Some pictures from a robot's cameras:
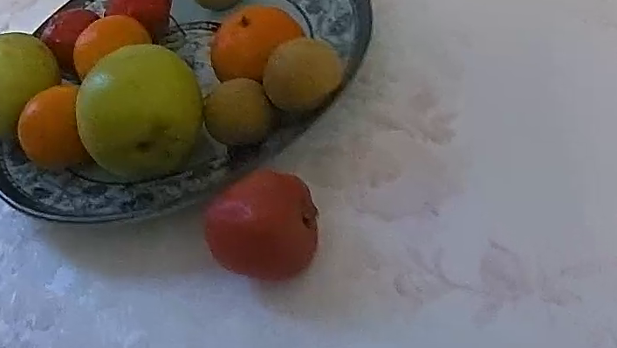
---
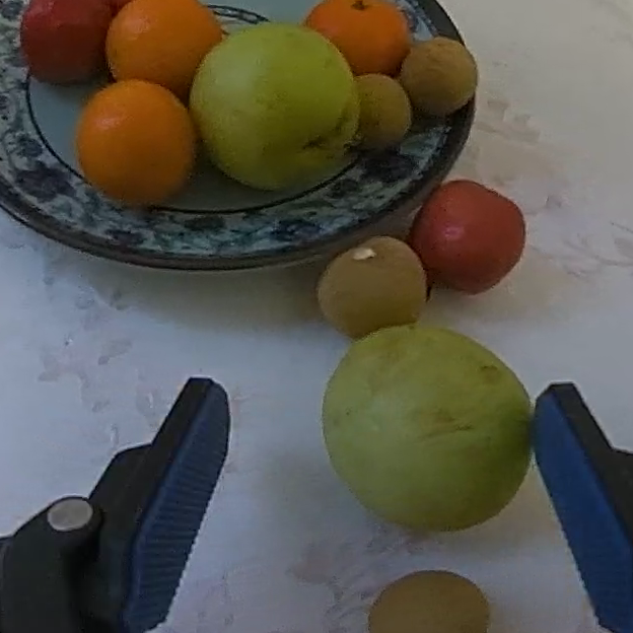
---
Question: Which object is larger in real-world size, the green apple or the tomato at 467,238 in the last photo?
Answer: green apple

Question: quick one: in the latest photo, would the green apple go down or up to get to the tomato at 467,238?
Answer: down

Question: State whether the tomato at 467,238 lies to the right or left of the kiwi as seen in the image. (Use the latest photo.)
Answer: right

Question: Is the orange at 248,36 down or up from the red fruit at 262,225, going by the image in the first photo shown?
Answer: up

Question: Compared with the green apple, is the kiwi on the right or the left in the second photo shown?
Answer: right

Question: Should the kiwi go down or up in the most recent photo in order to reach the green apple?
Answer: up

